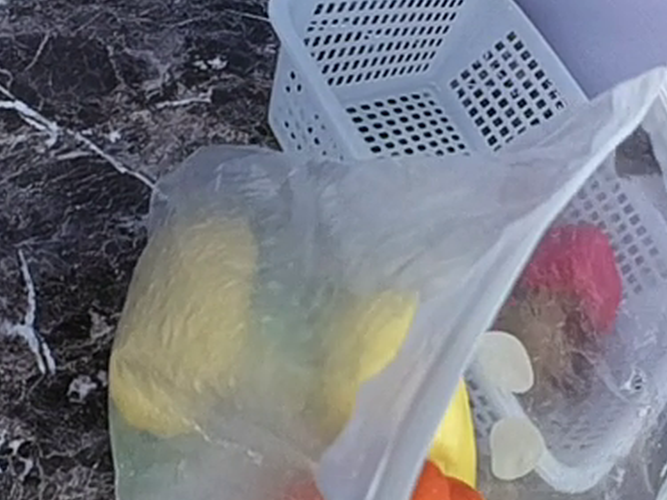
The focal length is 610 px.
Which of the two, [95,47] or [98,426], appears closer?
[98,426]

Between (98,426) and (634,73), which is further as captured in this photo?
(634,73)

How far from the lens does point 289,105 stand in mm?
361

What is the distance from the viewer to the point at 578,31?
735 mm

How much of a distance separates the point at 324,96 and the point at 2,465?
0.255 meters

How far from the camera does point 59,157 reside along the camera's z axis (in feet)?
1.127

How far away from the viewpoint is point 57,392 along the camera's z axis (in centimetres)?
29.0

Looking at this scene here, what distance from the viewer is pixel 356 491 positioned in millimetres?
77

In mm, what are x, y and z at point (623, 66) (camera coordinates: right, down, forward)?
(374, -231, 699)

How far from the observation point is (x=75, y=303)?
12.40 inches

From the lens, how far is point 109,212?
34.7 cm

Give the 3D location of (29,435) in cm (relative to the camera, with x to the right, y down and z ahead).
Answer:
(-15.3, 9.5, 27.4)

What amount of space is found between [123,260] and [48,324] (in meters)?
0.059

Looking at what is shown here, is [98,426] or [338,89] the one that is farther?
[338,89]

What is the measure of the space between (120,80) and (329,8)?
15.1 centimetres

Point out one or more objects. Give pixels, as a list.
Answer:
- white lumpy vegetable [513,445]
- zip-top bag [338,299]

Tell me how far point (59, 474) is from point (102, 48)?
0.279 metres

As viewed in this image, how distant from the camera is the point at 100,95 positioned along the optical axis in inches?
14.80
